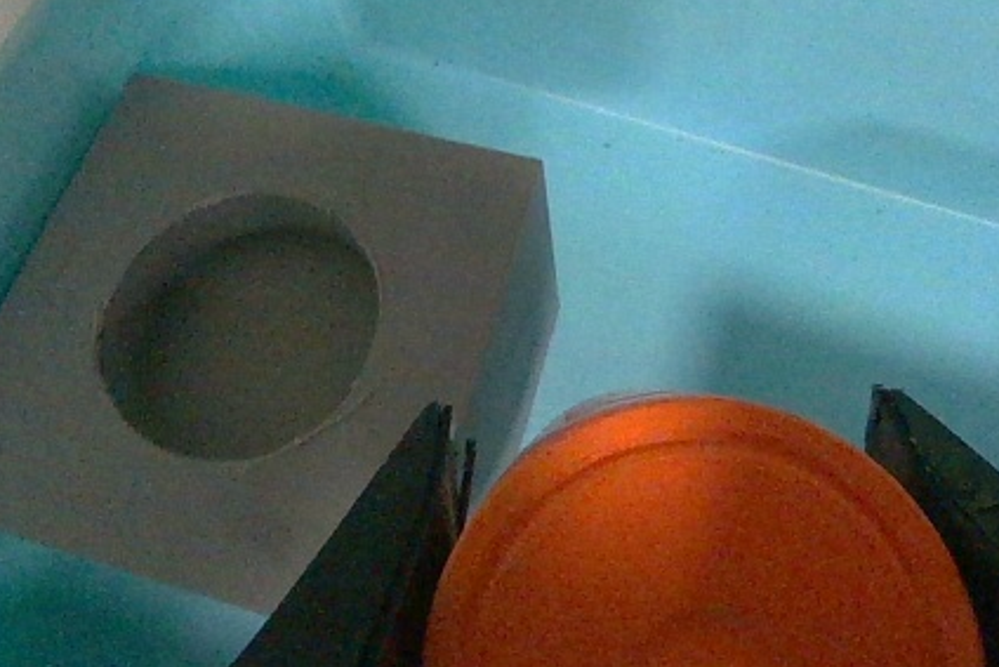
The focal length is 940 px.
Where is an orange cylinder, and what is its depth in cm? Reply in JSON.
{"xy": [700, 588], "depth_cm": 7.2}
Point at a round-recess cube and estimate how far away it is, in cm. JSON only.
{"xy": [243, 335], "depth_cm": 17.3}
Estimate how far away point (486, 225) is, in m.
0.174
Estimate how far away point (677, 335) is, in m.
0.249
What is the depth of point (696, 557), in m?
0.073
